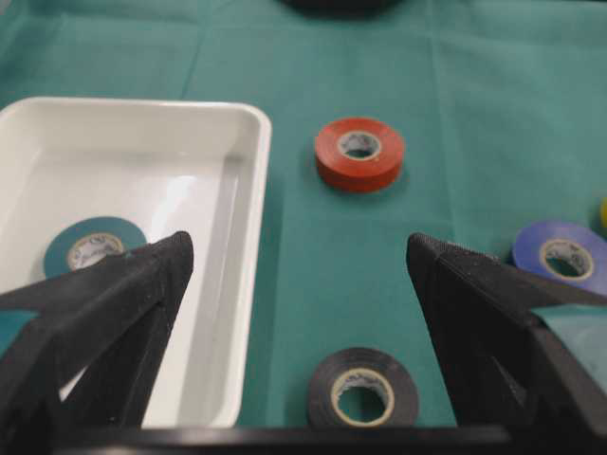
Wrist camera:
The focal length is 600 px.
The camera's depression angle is 50°.
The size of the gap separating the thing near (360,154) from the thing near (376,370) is 15.4cm.
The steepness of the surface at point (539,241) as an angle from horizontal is 0°.
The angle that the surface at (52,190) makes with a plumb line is 90°.
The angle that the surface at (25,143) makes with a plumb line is 14°.
